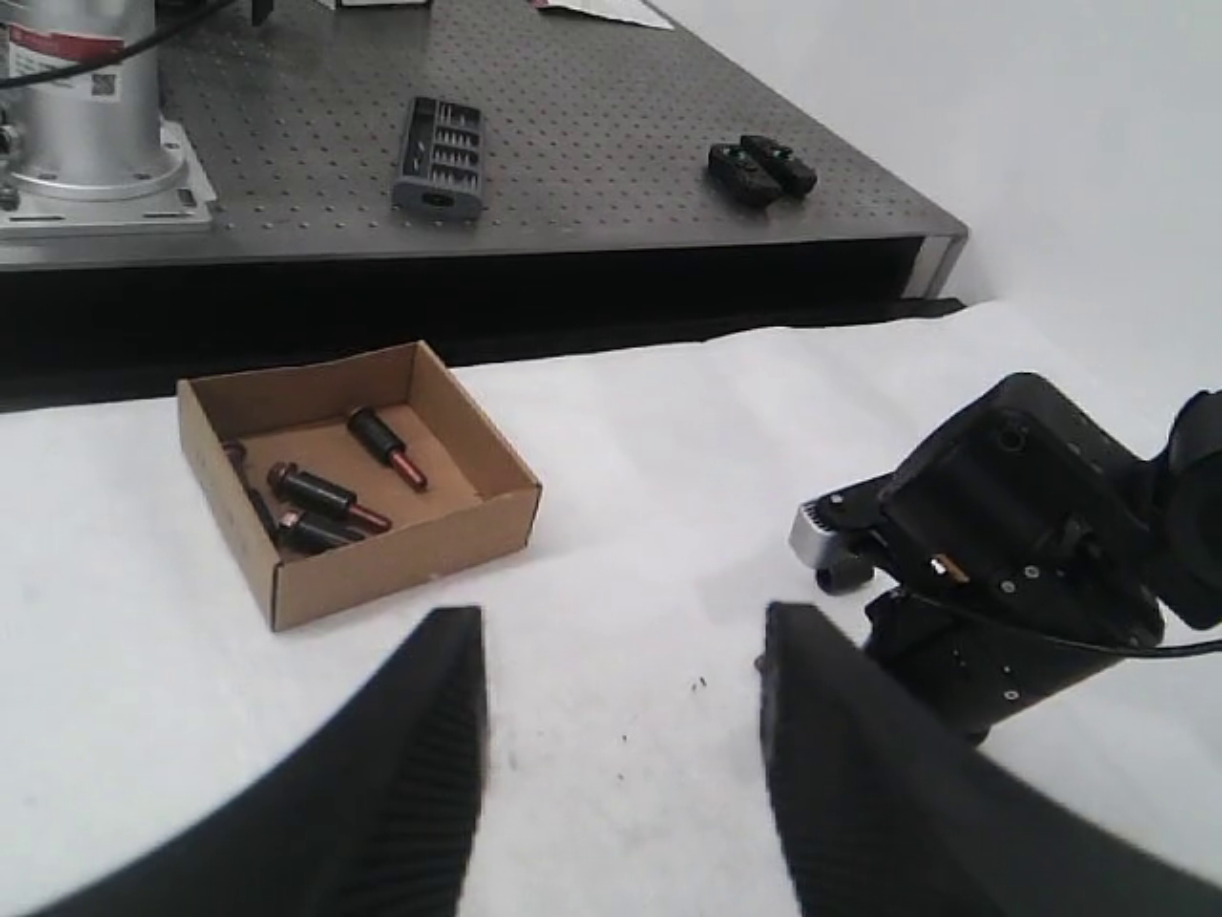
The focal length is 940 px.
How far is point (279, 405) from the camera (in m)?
0.560
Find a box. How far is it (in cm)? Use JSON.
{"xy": [472, 516], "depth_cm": 49.4}
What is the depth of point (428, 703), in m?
0.090
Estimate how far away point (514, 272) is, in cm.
72.1
